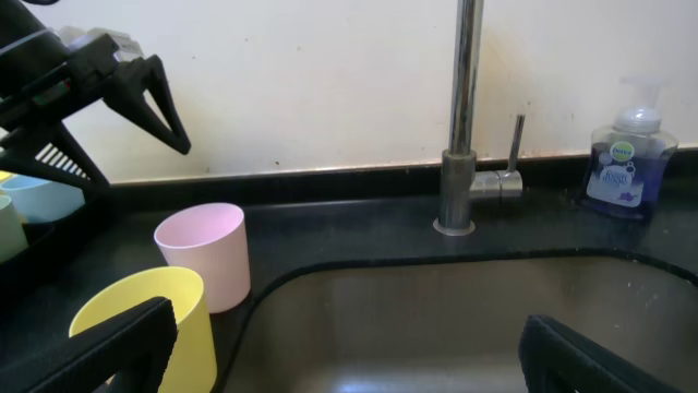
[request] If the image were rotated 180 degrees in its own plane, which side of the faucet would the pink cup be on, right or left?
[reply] right
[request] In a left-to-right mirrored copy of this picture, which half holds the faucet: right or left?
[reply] left
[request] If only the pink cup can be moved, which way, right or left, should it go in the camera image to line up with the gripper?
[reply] right
